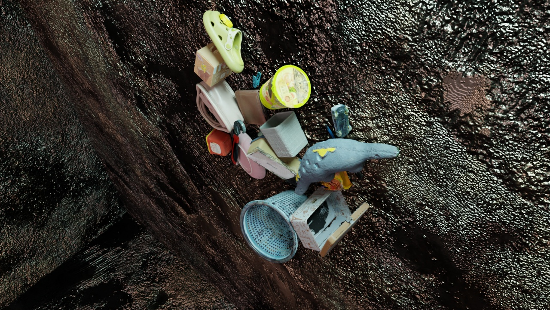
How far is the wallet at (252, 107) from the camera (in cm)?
126.1
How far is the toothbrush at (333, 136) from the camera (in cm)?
110.4
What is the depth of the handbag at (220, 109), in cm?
138.4
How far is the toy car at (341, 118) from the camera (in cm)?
102.0
